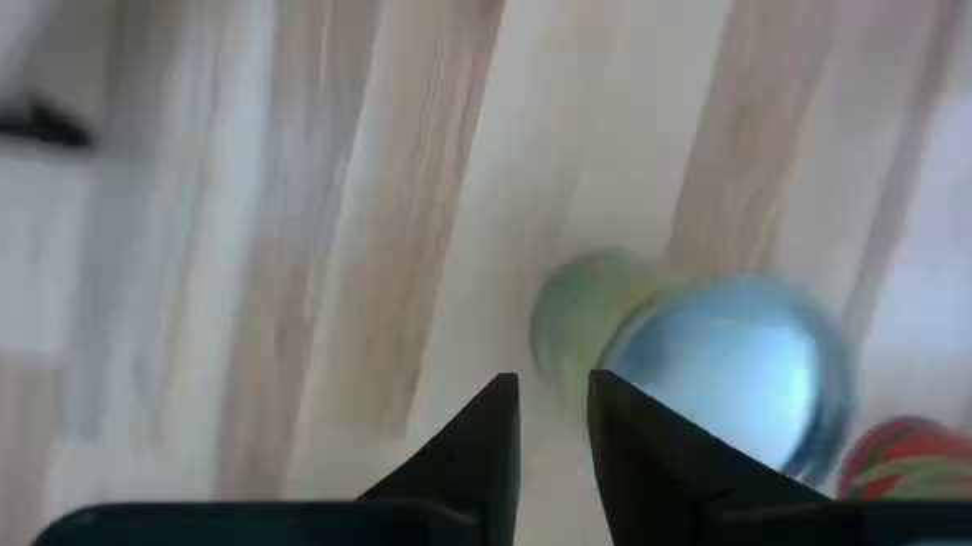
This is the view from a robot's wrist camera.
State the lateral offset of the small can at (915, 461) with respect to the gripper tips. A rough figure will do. right by 164 millimeters
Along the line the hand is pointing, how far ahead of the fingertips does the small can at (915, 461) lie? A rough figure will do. 92 millimeters
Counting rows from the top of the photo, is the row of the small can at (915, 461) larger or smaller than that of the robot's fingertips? larger
